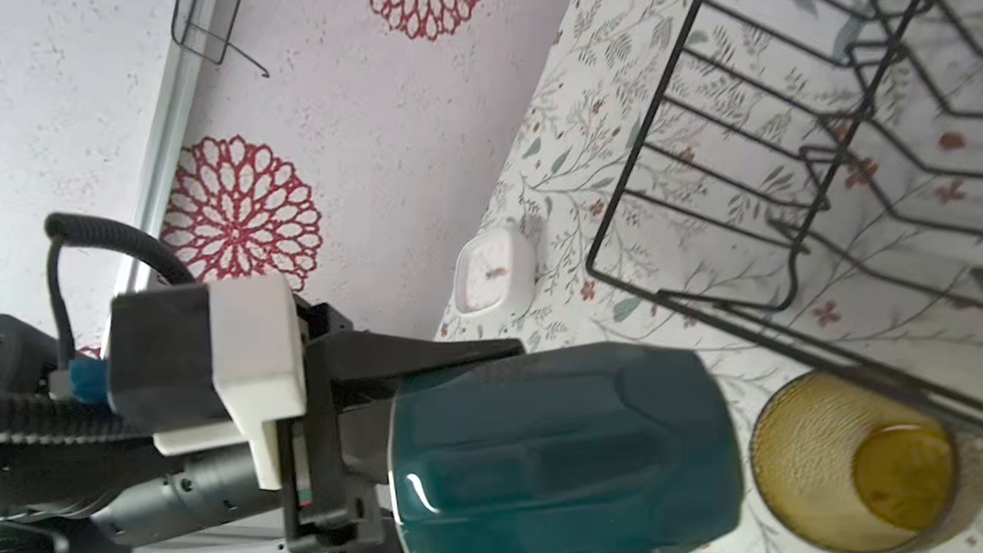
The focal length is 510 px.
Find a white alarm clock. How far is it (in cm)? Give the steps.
Pixel: (491, 272)
Edge pixels: (494, 229), (494, 323)
Apparent size = 323 - 229 = 94 px
True size ≈ 10.1 cm
Distance from the camera = focal length * true size / apparent size = 510 * 10.1 / 94 = 54.8 cm
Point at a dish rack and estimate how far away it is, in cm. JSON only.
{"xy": [904, 154], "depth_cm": 28.4}
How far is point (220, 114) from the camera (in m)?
0.572
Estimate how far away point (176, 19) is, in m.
0.504
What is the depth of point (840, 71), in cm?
32.3
